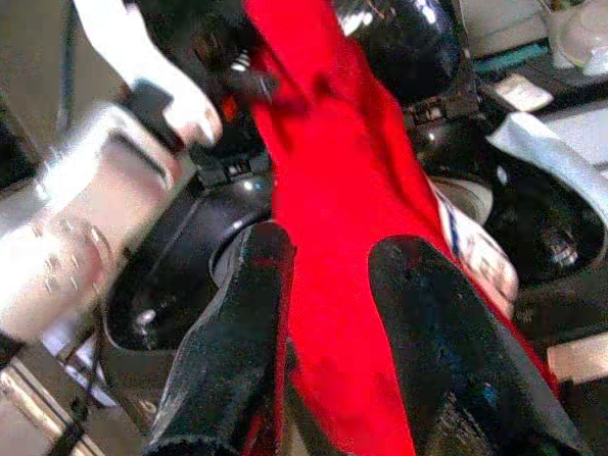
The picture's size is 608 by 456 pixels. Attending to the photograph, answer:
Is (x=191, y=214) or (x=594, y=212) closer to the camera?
(x=594, y=212)

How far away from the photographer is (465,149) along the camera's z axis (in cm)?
60.1

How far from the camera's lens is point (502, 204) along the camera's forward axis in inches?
19.71

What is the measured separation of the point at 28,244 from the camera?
0.19 metres

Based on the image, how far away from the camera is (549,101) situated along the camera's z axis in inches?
36.57

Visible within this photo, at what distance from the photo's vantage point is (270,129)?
25.8 centimetres

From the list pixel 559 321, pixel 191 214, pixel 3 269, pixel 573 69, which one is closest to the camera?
pixel 3 269

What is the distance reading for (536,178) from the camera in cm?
45.6

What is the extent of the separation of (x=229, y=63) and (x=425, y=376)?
0.734ft

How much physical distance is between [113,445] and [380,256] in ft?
1.87

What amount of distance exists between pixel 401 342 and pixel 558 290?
33.9 centimetres

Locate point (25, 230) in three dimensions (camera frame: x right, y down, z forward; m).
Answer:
(-0.132, 0.001, 0.195)

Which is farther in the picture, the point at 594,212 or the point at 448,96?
the point at 448,96

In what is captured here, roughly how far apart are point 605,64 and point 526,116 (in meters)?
0.50

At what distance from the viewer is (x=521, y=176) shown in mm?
483

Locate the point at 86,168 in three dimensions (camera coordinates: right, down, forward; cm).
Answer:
(-10.6, -2.9, 20.0)

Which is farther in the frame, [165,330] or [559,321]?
[165,330]

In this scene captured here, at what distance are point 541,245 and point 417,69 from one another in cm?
30.2

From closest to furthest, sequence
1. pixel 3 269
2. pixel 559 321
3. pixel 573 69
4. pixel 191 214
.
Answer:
1. pixel 3 269
2. pixel 559 321
3. pixel 191 214
4. pixel 573 69

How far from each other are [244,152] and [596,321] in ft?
1.68

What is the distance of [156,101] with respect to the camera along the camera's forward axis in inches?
8.55

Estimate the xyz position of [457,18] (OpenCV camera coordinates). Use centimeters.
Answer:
(21.4, -29.3, 57.2)

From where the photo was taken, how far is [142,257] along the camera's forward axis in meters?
0.57
